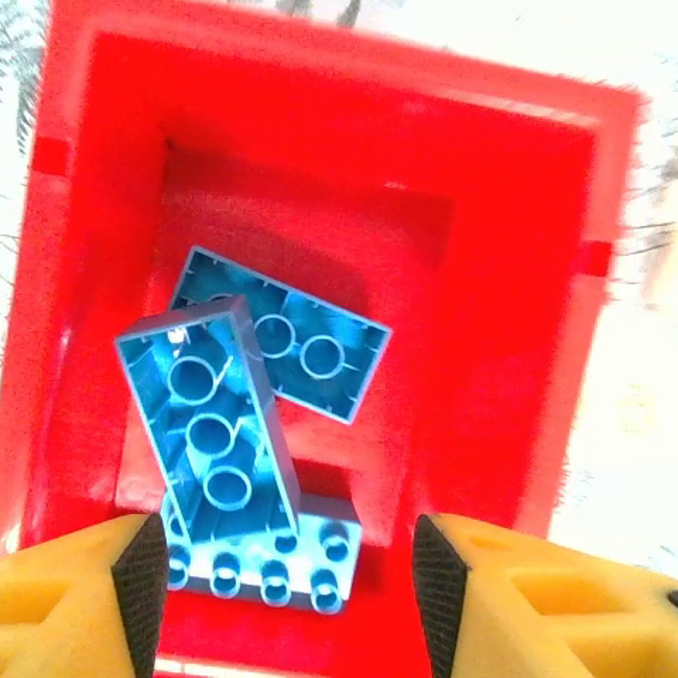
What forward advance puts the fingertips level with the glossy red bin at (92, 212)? Approx. 5.2 centimeters.
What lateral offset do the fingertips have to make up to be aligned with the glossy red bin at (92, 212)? Looks like 4.4 centimeters to the left.
